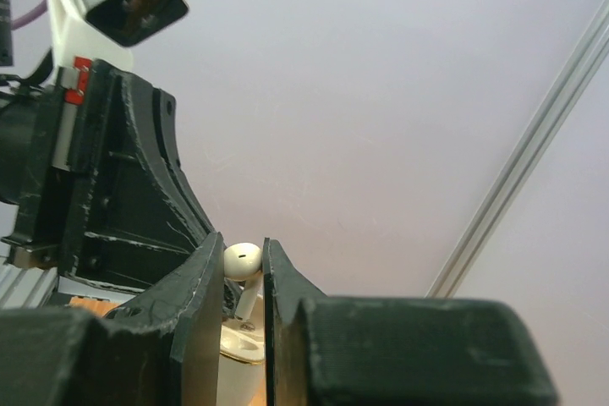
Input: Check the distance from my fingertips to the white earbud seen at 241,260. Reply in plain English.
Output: Measured from the fingertips, the white earbud seen at 241,260 is 12 mm away.
